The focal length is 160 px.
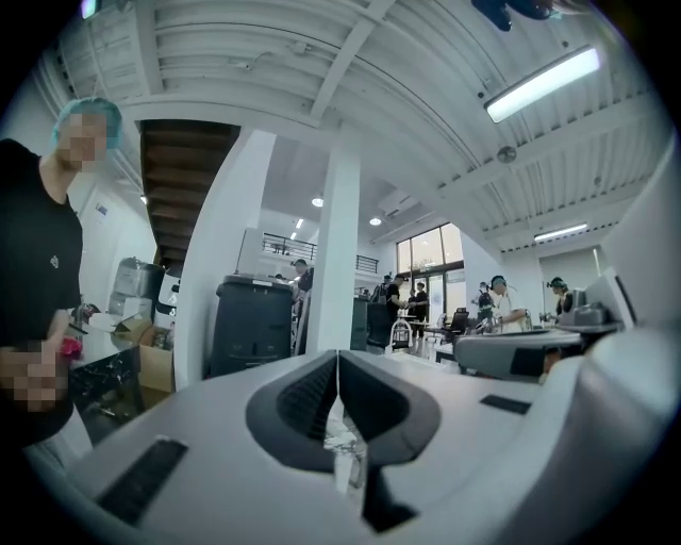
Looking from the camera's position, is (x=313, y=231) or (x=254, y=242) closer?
(x=254, y=242)

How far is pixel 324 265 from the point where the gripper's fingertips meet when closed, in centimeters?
84.0

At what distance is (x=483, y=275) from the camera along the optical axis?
12.118 ft

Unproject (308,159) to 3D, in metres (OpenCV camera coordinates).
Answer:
(-0.888, -3.332, 4.114)

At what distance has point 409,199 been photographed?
15.046 ft

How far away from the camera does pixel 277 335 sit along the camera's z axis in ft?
3.46

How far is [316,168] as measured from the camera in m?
4.43

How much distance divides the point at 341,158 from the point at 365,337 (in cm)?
156.2

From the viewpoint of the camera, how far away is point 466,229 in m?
2.38

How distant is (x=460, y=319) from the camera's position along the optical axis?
3642mm

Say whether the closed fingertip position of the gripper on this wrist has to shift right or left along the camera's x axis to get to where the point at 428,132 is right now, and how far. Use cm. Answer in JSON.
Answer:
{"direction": "right", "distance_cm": 87.7}

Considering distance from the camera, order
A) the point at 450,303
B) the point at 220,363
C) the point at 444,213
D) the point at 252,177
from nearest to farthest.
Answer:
the point at 220,363 < the point at 252,177 < the point at 444,213 < the point at 450,303

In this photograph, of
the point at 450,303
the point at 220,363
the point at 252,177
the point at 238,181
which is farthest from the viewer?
the point at 450,303

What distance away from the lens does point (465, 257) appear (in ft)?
14.14

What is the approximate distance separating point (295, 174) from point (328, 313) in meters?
5.15

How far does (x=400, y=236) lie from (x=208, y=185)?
6.24 m

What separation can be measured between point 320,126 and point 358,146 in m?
0.38

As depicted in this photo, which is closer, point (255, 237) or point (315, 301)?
point (315, 301)

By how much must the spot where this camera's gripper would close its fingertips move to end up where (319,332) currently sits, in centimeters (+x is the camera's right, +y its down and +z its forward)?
(-10.9, 27.8, 73.3)

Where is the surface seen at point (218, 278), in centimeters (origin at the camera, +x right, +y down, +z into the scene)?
(-106.0, 5.5, 123.3)

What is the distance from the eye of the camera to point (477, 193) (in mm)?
1715

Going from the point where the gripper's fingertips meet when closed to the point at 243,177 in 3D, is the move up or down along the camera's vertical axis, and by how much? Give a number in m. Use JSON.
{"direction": "up", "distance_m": 0.962}

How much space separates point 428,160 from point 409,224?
14.573 feet

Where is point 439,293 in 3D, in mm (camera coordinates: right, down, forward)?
(3620, 753, 5136)

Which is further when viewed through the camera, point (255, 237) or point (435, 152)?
point (255, 237)

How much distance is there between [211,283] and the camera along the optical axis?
1059 mm

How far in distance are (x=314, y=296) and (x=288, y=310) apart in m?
0.27
